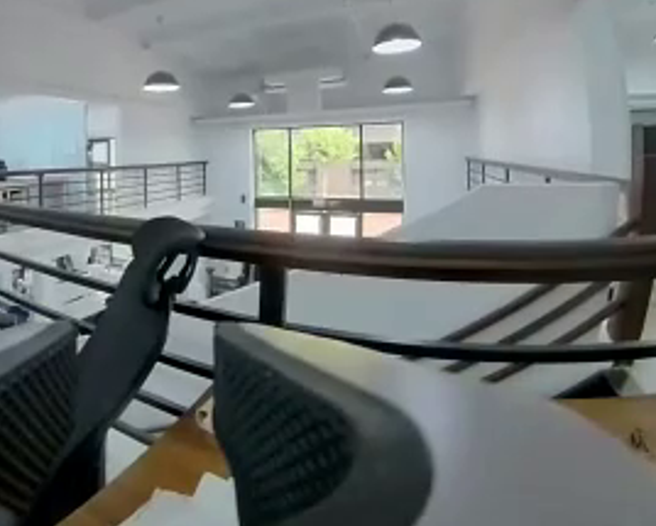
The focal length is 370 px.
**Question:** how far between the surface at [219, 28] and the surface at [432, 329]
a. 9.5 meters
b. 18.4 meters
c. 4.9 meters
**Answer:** c

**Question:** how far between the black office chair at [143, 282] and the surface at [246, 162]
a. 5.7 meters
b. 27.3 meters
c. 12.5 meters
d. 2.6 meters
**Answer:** a

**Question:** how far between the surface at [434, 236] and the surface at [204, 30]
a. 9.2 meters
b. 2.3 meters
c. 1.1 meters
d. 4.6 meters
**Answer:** d

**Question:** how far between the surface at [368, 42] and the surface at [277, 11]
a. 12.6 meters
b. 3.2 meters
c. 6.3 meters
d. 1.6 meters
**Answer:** d

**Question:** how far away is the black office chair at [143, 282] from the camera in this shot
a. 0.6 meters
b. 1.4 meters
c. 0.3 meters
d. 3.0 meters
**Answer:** a

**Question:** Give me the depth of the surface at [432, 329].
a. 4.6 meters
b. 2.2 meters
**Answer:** b

